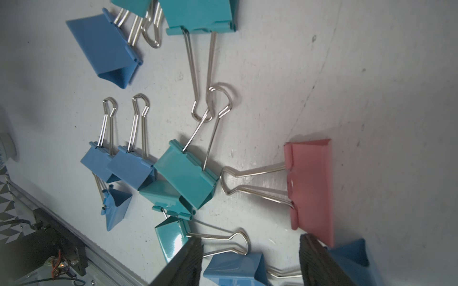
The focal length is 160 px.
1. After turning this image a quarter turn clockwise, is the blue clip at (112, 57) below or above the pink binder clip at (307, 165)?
Above.
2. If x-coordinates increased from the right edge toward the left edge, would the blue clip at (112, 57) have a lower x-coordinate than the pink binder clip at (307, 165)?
No.
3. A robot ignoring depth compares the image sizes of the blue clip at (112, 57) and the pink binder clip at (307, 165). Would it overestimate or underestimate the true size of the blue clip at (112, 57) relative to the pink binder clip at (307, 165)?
Underestimate.
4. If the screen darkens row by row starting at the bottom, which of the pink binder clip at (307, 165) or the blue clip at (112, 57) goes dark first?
The pink binder clip.
